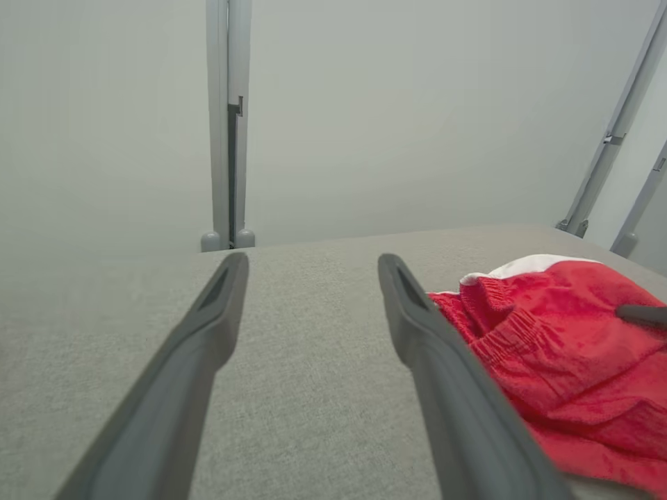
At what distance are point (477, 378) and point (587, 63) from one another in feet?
3.563

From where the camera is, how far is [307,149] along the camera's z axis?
2.222 feet

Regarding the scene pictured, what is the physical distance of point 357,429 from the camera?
0.211m

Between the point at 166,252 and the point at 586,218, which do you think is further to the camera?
the point at 586,218

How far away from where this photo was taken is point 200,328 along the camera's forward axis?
0.243 feet

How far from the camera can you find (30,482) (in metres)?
0.163

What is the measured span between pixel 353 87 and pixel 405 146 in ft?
0.593

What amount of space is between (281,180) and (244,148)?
0.329ft

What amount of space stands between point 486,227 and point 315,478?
1.684 feet

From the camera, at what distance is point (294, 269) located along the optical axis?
14.60 inches

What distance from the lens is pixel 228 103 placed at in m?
0.591

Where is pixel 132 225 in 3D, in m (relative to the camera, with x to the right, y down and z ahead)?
(-0.375, -0.046, 0.618)

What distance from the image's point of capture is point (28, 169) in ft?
1.675

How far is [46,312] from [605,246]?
53.73 inches

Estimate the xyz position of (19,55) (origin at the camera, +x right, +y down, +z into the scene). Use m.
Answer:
(-0.446, -0.277, 0.441)

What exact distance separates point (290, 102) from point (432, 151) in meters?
0.357

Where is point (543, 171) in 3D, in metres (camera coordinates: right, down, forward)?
(0.591, -0.222, 0.962)

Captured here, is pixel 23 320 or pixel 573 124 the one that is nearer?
pixel 23 320

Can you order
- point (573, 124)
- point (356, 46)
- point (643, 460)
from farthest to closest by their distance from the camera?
point (573, 124) → point (356, 46) → point (643, 460)

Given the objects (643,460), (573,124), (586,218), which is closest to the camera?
(643,460)

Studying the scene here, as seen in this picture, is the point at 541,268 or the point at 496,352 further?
the point at 541,268

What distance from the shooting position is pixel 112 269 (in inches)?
13.57

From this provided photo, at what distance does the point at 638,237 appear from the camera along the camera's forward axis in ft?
3.395
